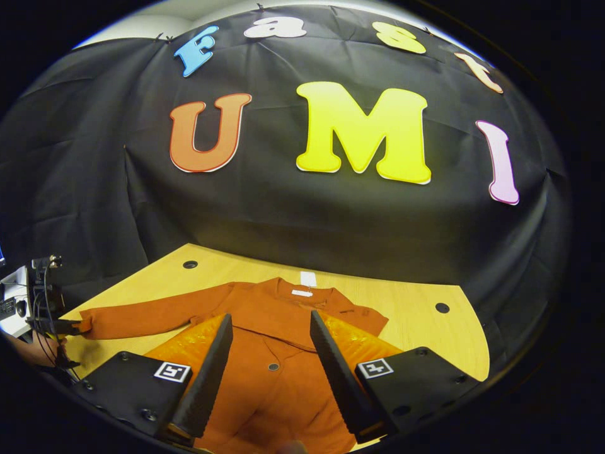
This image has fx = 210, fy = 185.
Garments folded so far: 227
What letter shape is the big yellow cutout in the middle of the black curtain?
The letter M
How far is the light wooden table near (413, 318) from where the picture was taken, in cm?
43.7 cm
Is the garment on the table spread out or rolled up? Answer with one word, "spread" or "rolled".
Spread
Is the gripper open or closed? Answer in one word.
Open
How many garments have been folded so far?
227 garments
